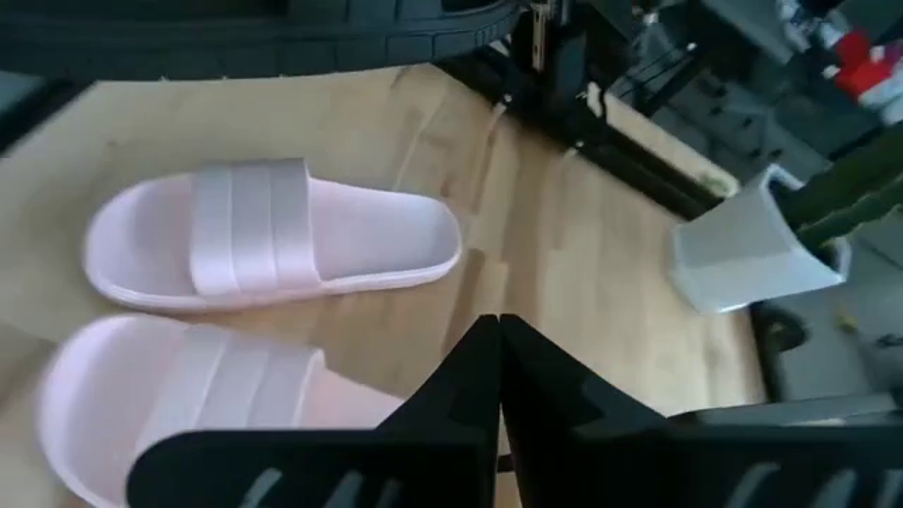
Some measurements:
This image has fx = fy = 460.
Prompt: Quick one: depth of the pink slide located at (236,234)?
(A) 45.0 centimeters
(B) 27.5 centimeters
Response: B

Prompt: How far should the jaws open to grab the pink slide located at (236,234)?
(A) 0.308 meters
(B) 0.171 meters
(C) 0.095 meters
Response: C

